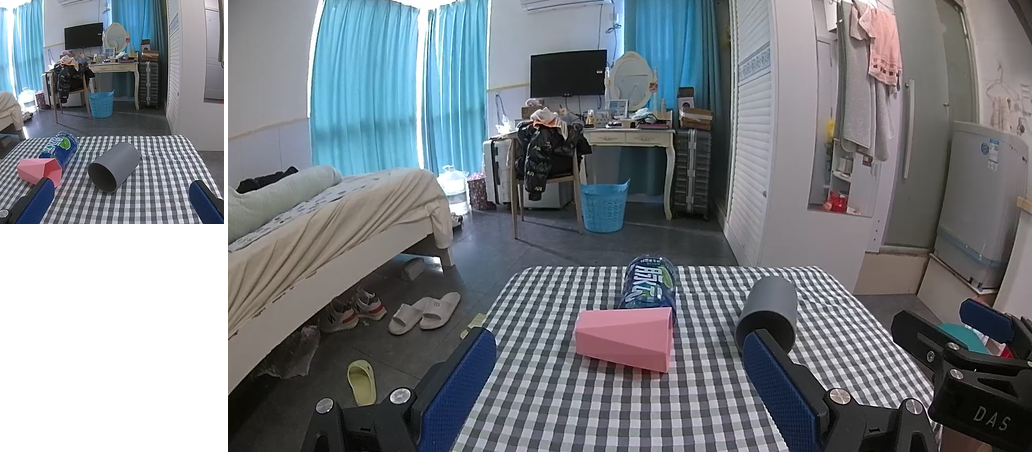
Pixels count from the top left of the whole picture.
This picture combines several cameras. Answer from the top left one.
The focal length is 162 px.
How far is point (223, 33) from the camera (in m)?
0.856
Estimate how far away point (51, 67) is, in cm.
256.8
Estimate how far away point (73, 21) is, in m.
2.318
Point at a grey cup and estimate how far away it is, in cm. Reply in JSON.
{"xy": [114, 170], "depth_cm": 28.7}
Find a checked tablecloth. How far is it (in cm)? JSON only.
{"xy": [123, 219], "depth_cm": 24.8}
